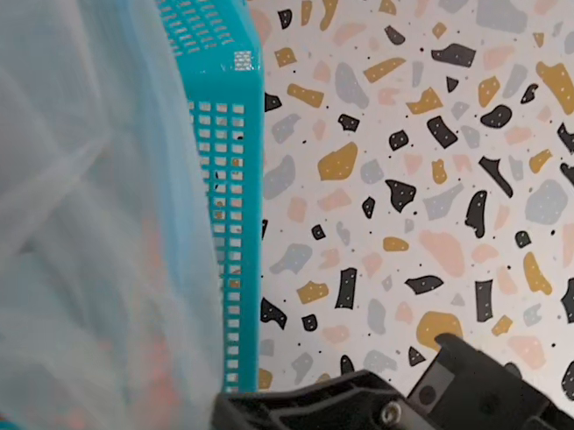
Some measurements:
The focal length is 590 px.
The z-distance from the camera to the spot at (322, 145) is 79.2 cm.
Looking through the camera, the spot at (344, 346) is about 75.4 cm away.
Measured from the camera, the spot at (337, 2) is 80.8 cm away.
Of the spot at (371, 398) and the spot at (354, 100), the shallower in depth is the spot at (371, 398).
The depth of the spot at (456, 352) is 17.6 cm.
The real-world distance between the spot at (344, 346) and the spot at (371, 398) is approximately 61.3 cm.
